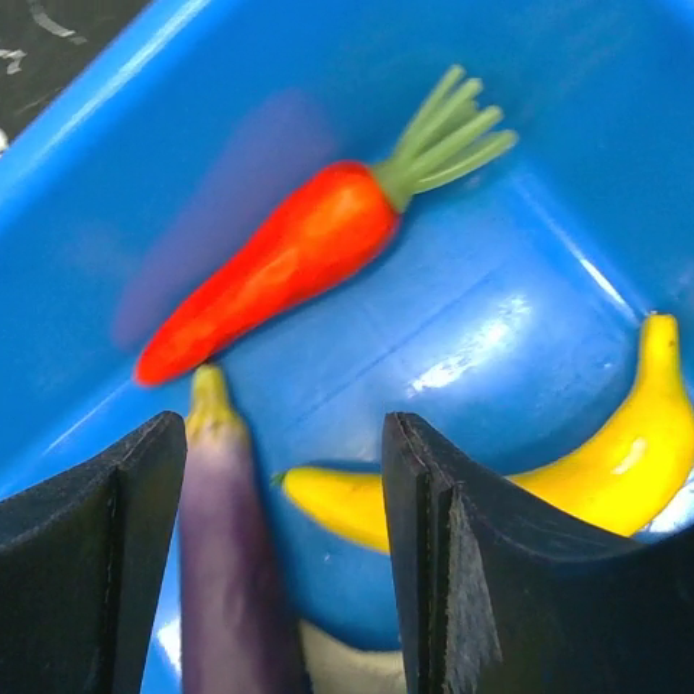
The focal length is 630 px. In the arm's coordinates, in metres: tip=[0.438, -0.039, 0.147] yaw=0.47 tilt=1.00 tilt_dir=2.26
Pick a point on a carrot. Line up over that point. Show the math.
Carrot: pixel (326, 232)
Where the gripper would land: (383, 416)
Offset right in the image ~ -0.014 m
Offset up in the image ~ 0.071 m
Image right, in the arm's axes = (cos(yaw), sin(yaw)) = (cos(0.47), sin(0.47)) = (0.892, 0.453)
Image up, in the arm's axes = (-sin(yaw), cos(yaw)) = (-0.453, 0.892)
Move = offset right * image right + offset up * image up = -0.014 * (0.892, 0.453) + 0.071 * (-0.453, 0.892) = (-0.045, 0.057) m
Goal = tip + move = (0.438, -0.039) + (-0.045, 0.057) = (0.393, 0.018) m
Distance to move = sqrt((-0.045)**2 + 0.057**2) = 0.073 m
Lined up before moving (within 0.02 m)? 0.073 >= 0.02, so no
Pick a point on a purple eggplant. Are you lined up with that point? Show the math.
Purple eggplant: pixel (240, 651)
Where the gripper would land: (383, 416)
Offset right in the image ~ -0.048 m
Offset up in the image ~ -0.088 m
Image right, in the arm's axes = (cos(yaw), sin(yaw)) = (cos(0.47), sin(0.47)) = (0.892, 0.453)
Image up, in the arm's axes = (-sin(yaw), cos(yaw)) = (-0.453, 0.892)
Move = offset right * image right + offset up * image up = -0.048 * (0.892, 0.453) + (-0.088) * (-0.453, 0.892) = (-0.003, -0.100) m
Goal = tip + move = (0.438, -0.039) + (-0.003, -0.100) = (0.435, -0.139) m
Distance to move = sqrt((-0.003)**2 + (-0.100)**2) = 0.100 m
Lined up (within 0.02 m)? 0.100 >= 0.02, so no
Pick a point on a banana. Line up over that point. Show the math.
Banana: pixel (615, 480)
Where the gripper would land: (383, 416)
Offset right in the image ~ 0.085 m
Offset up in the image ~ -0.022 m
Image right, in the arm's axes = (cos(yaw), sin(yaw)) = (cos(0.47), sin(0.47)) = (0.892, 0.453)
Image up, in the arm's axes = (-sin(yaw), cos(yaw)) = (-0.453, 0.892)
Move = offset right * image right + offset up * image up = 0.085 * (0.892, 0.453) + (-0.022) * (-0.453, 0.892) = (0.086, 0.019) m
Goal = tip + move = (0.438, -0.039) + (0.086, 0.019) = (0.524, -0.020) m
Distance to move = sqrt(0.086**2 + 0.019**2) = 0.088 m
Lined up before moving (within 0.02 m)? 0.088 >= 0.02, so no
